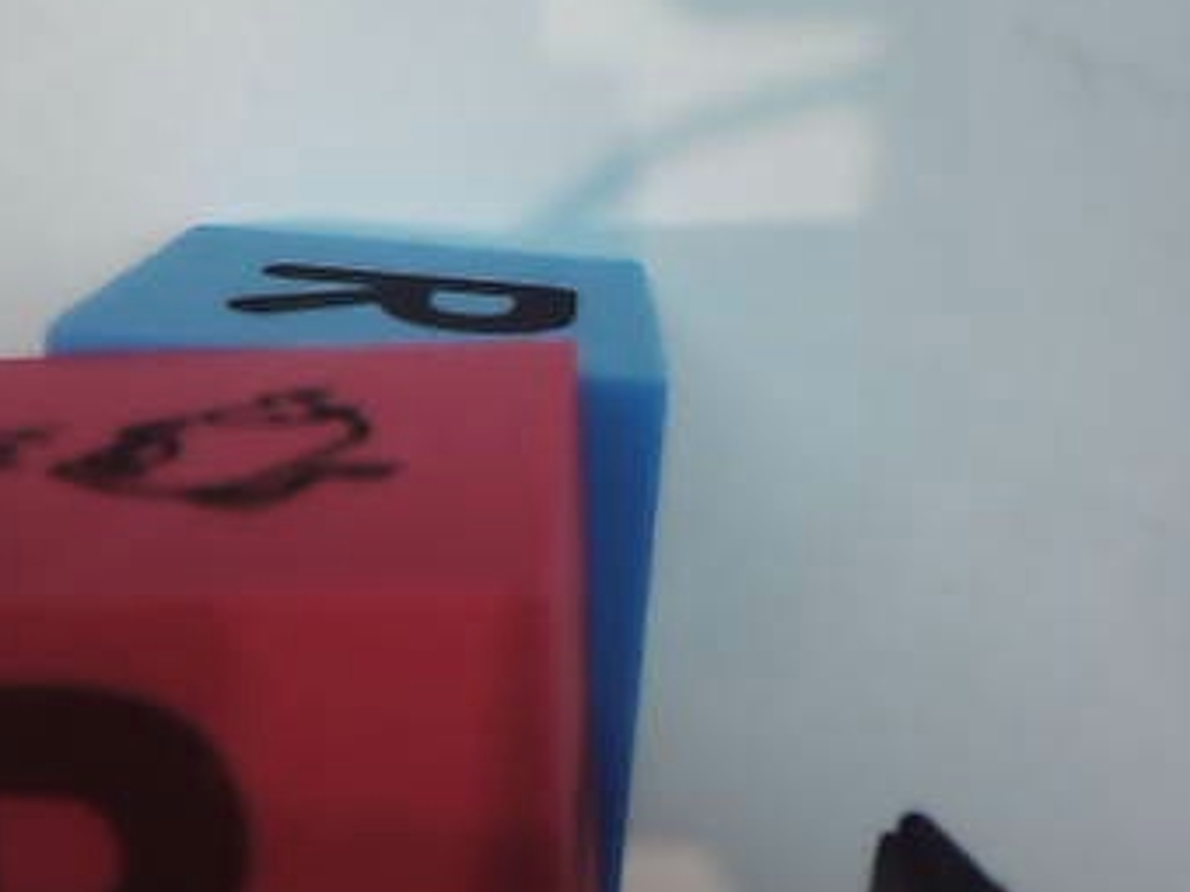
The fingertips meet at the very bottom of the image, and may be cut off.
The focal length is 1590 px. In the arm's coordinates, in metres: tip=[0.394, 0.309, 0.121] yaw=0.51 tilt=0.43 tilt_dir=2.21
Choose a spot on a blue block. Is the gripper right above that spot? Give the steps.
Blue block: at (225, 285)
Going straight down, the gripper lands at: (280, 872)
Gap right in the picture ≈ -0.014 m
Gap up in the picture ≈ 0.028 m
Picture right, in the arm's axes = (cos(yaw), sin(yaw)) = (cos(0.51), sin(0.51)) = (0.873, 0.488)
Picture up, in the arm's axes = (-sin(yaw), cos(yaw)) = (-0.488, 0.873)
Move = gap right × picture right + gap up × picture up = -0.014 × (0.873, 0.488) + 0.028 × (-0.488, 0.873) = (-0.026, 0.018) m
New position = tip + move = (0.394, 0.309) + (-0.026, 0.018) = (0.368, 0.327) m
Distance to move = √((-0.026)² + 0.018²) = 0.032 m
Lined up (within 0.02 m)? 0.032 ≥ 0.02, so no
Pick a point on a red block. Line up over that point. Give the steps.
Red block: at (103, 732)
Going straight down, the gripper lands at: (280, 872)
Gap right in the picture ≈ -0.006 m
Gap up in the picture ≈ 0.016 m
Picture right, in the arm's axes = (cos(yaw), sin(yaw)) = (cos(0.51), sin(0.51)) = (0.873, 0.488)
Picture up, in the arm's axes = (-sin(yaw), cos(yaw)) = (-0.488, 0.873)
Move = gap right × picture right + gap up × picture up = -0.006 × (0.873, 0.488) + 0.016 × (-0.488, 0.873) = (-0.013, 0.011) m
New position = tip + move = (0.394, 0.309) + (-0.013, 0.011) = (0.381, 0.320) m
Distance to move = √((-0.013)² + 0.011²) = 0.017 m
Lined up before the move (within 0.02 m)? 0.017 < 0.02, so yes
